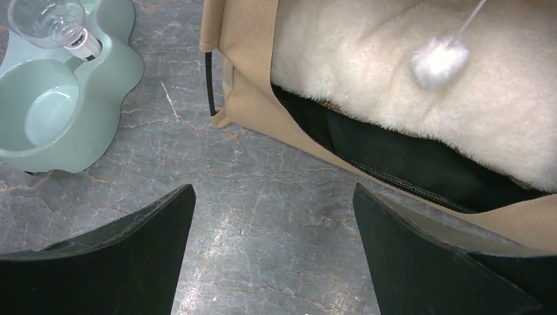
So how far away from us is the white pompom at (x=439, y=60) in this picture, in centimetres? Its depth is about 21.0 centimetres.
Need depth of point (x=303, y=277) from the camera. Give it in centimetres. It's 29.9 centimetres away.
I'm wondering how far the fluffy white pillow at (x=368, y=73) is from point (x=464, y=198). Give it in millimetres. Straight line: 174 millimetres.
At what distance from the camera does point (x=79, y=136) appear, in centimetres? The camera is 33.0 centimetres from point (x=79, y=136).
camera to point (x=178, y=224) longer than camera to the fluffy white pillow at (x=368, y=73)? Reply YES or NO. NO
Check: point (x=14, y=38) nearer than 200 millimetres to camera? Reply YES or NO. NO
